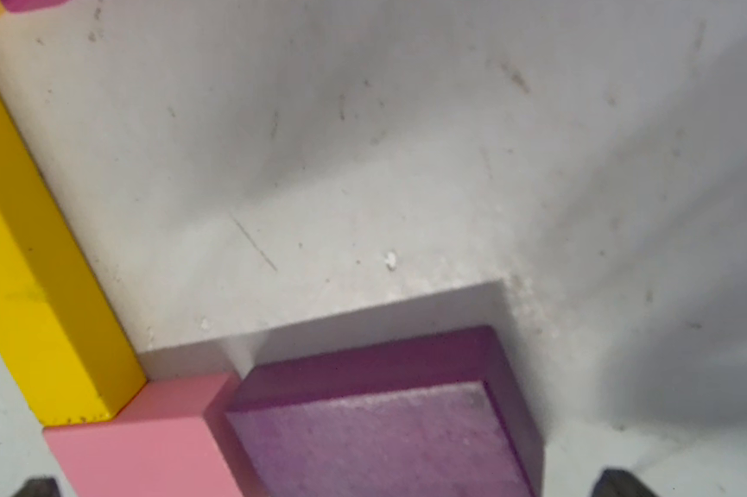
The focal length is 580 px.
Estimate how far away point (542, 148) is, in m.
0.10
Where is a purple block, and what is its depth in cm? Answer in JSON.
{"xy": [381, 430], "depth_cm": 11.1}
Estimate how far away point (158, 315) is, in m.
0.14
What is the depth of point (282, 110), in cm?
11.1
